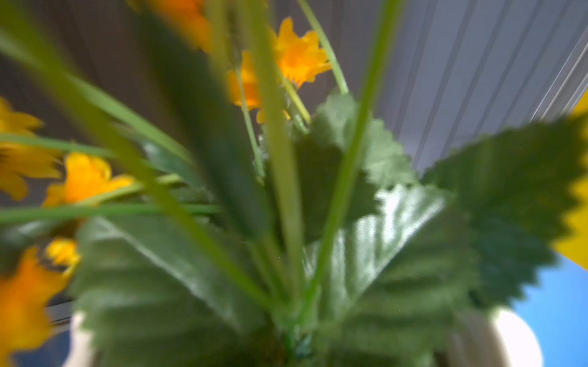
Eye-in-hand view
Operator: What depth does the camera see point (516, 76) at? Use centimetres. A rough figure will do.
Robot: Around 29 cm.
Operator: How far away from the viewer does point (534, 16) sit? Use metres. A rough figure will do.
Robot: Estimated at 0.26 m.
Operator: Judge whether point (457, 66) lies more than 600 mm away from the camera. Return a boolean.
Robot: False
